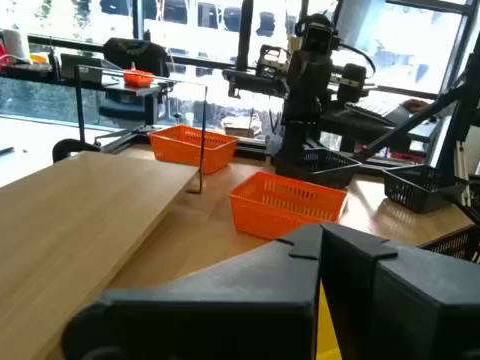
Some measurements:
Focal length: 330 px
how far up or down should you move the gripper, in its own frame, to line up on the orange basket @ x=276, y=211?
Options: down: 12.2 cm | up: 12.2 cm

down: 12.2 cm

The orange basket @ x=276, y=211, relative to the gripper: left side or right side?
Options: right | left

left

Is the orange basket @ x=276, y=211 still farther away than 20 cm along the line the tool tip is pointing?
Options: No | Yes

Yes

